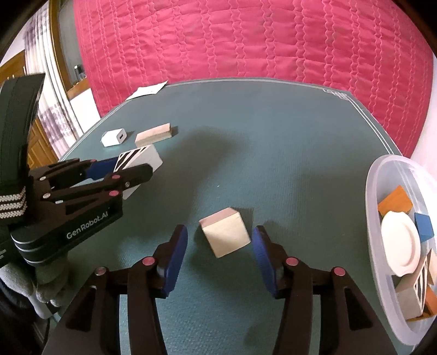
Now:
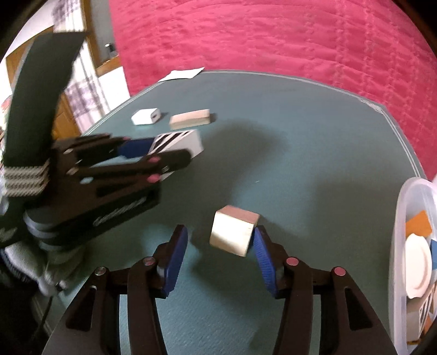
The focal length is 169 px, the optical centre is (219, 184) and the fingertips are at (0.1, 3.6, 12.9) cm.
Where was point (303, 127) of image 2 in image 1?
[266, 126]
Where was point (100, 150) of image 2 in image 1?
[71, 174]
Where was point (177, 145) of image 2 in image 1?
[136, 161]
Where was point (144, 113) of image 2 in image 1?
[111, 134]
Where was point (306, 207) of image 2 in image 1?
[274, 202]
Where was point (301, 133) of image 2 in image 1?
[265, 132]
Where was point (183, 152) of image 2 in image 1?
[144, 166]
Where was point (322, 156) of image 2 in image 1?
[287, 150]
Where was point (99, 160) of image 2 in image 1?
[72, 183]
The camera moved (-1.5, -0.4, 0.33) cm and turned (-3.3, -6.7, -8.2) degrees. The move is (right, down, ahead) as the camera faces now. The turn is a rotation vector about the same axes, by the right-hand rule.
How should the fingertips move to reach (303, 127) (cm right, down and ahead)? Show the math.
Match in image 1: (266, 126)
Lens distortion: too large to triangulate
Depth ≈ 21.7 cm
Right of the camera ≈ 12.5 cm
Down from the camera ≈ -8.5 cm
Offset = (right, down, depth) - fingertips = (12.5, -8.5, 21.7) - (0.1, 3.6, 12.9) = (12.4, -12.1, 8.8) cm
Between the fingers? no
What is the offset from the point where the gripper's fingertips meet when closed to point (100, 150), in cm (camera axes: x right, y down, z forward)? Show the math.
Match in image 1: (71, 174)
Lens distortion: too large to triangulate
Depth ≈ 12.3 cm
Right of the camera ≈ -10.8 cm
Down from the camera ≈ -3.1 cm
Offset = (right, down, depth) - fingertips = (-10.8, -3.1, 12.3) - (0.1, 3.6, 12.9) = (-10.9, -6.7, -0.6) cm
Between the fingers? no
